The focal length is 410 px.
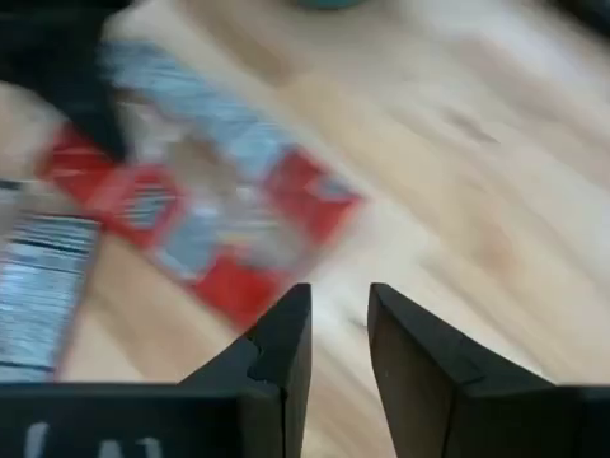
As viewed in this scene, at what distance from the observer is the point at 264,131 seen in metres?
0.274

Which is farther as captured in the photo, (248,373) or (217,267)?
(217,267)

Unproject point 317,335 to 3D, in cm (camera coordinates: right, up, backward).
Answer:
(0.6, -5.7, -22.4)

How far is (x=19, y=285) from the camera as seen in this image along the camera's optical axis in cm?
22.1

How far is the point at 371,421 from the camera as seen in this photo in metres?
0.208

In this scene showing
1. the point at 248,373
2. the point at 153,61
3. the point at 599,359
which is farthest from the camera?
the point at 153,61

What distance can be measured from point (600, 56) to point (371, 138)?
0.203m

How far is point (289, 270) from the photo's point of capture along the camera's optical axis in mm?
238

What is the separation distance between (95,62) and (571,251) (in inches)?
11.32

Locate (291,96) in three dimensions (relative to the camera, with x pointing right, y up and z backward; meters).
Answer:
(-0.009, 0.092, -0.287)

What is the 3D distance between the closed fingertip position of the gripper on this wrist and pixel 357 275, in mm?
131

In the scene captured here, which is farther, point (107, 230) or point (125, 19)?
point (125, 19)

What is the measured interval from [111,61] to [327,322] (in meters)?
0.235

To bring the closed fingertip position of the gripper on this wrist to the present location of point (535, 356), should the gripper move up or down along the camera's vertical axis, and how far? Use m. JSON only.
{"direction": "down", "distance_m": 0.051}

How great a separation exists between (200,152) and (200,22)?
117 mm

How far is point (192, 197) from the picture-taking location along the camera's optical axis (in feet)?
0.828

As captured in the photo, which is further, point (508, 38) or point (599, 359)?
point (508, 38)

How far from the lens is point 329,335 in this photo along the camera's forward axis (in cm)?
22.4

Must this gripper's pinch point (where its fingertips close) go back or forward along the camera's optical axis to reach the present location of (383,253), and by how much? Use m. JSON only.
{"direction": "forward", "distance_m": 0.136}

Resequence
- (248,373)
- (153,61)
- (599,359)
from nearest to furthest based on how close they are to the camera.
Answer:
(248,373) → (599,359) → (153,61)

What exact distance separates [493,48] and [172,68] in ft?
0.791

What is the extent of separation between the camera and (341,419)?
0.682 ft

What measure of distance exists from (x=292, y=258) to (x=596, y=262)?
18.4 cm

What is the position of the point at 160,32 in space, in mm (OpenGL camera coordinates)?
(-107, 146, -305)

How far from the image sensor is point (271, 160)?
26.6cm

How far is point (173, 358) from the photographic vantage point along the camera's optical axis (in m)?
0.215

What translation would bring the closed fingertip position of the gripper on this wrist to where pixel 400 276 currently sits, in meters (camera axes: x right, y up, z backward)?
(0.046, -0.009, -0.131)
